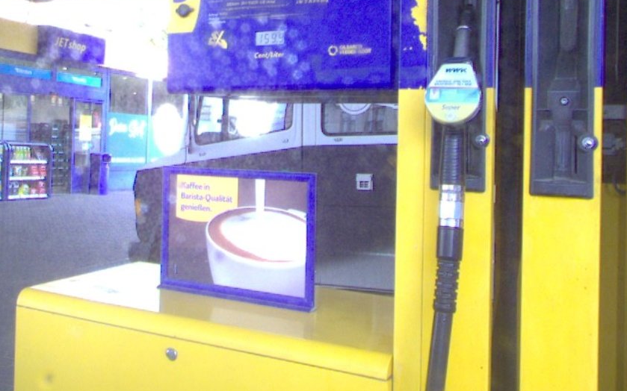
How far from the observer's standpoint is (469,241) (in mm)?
5314

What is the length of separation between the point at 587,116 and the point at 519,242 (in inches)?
157

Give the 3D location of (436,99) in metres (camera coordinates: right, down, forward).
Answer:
(0.21, -0.16, 1.32)

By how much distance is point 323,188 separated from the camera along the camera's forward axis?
565 cm

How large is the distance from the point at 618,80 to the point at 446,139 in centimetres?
29

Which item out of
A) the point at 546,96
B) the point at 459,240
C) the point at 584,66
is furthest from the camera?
the point at 459,240

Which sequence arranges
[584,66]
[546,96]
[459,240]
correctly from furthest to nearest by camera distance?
[459,240] > [584,66] > [546,96]

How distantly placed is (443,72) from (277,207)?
184 inches

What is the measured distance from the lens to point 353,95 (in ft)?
4.89

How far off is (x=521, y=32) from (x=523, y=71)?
24 centimetres

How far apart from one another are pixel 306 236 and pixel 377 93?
4380 millimetres

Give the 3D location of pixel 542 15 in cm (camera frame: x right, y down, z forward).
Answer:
(36, -29, 127)

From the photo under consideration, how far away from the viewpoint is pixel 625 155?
4.42ft

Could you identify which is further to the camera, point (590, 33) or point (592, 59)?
point (592, 59)

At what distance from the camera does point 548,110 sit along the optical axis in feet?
4.20

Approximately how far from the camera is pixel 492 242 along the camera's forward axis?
5263 millimetres

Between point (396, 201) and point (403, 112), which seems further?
point (396, 201)

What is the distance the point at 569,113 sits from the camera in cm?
127

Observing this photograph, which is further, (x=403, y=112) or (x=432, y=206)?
(x=432, y=206)

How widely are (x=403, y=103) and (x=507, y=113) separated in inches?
7.4

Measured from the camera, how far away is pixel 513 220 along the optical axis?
517 cm

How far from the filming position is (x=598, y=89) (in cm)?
126

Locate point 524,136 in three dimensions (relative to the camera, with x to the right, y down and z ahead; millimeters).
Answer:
(379, -110, 1454)
